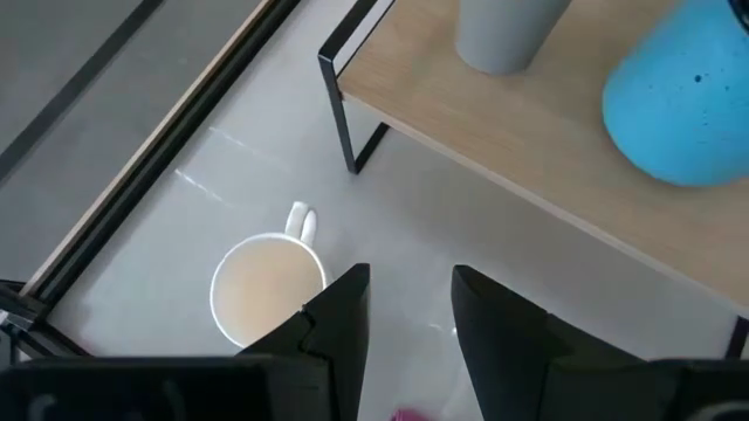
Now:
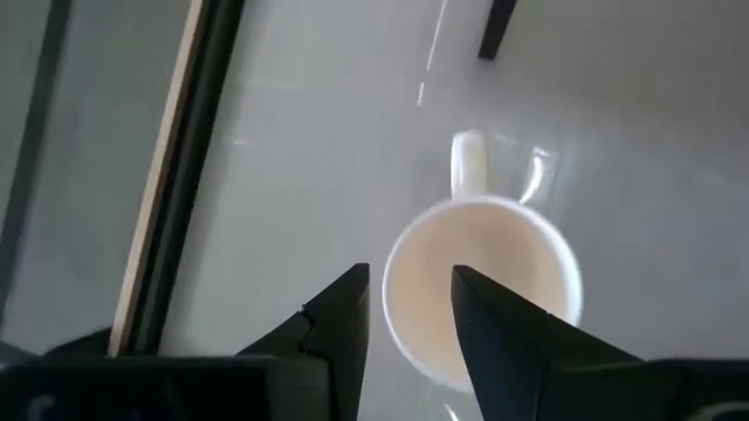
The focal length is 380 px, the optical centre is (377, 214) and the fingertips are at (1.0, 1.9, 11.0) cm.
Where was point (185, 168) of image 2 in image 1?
[139, 182]
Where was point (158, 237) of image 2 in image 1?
[91, 229]
